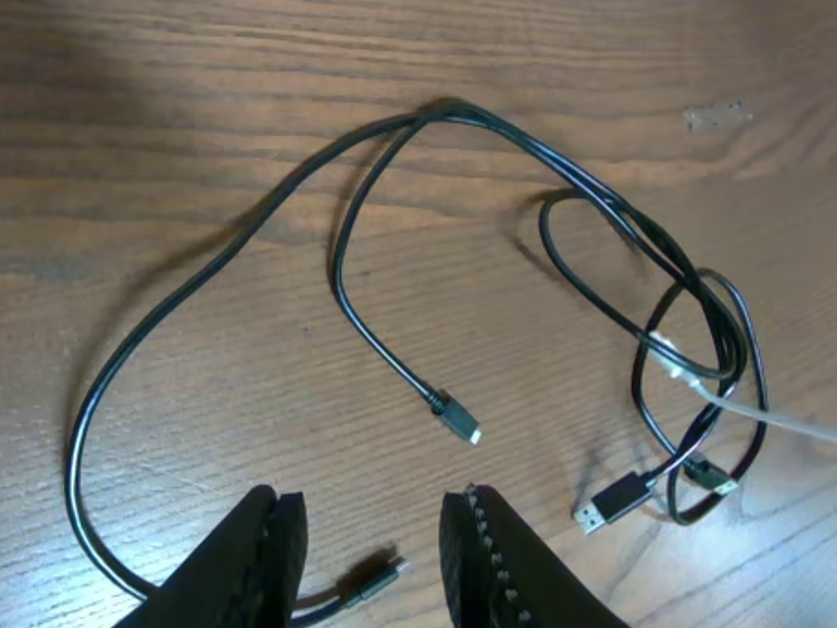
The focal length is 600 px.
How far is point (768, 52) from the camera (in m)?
0.448
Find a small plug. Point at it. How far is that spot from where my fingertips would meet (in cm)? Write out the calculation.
Where the fingertips would meet: at (369, 520), depth: about 9.5 cm
Small plug: at (630, 491), depth: about 31.0 cm
Ahead = object depth - fingertip depth = 31.0 - 9.5 = 21.5 cm
Right of the fingertips: about 13.4 cm
Down from the fingertips: about 6.1 cm
Distance = sqrt(ahead^2 + right^2 + down^2) = sqrt(21.5^2 + 13.4^2 + 6.1^2) = 26.1 cm
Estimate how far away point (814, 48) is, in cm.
48.5
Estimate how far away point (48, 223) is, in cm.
20.5
